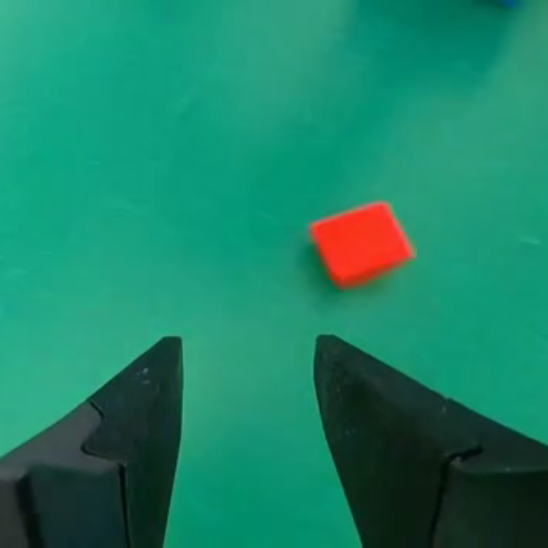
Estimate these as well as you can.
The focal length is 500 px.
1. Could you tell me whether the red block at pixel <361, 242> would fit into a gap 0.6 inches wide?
no
